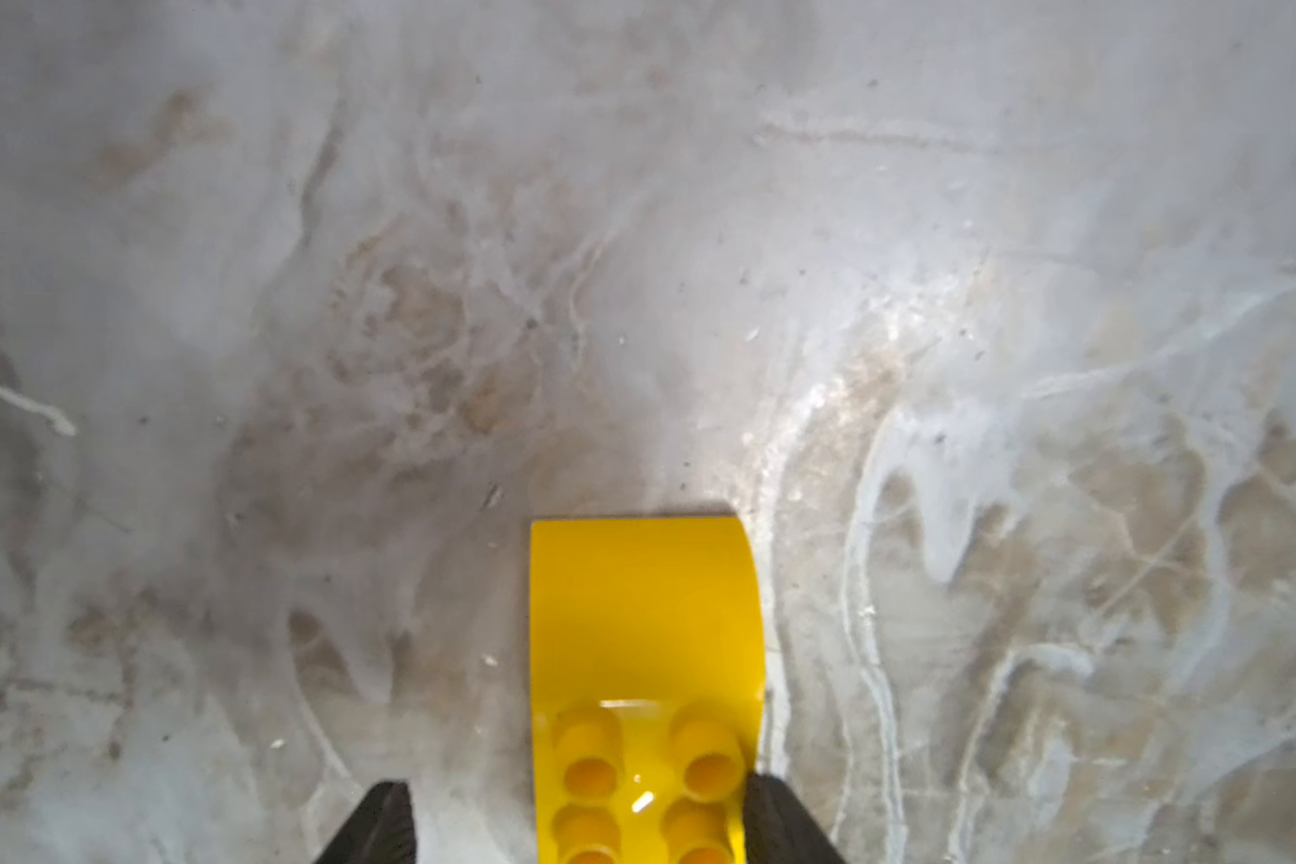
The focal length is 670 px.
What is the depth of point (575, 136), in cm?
8.3
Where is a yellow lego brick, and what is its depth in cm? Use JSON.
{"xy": [642, 590], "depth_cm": 9.3}
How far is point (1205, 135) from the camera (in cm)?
8.5
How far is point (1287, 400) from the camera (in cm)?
9.9
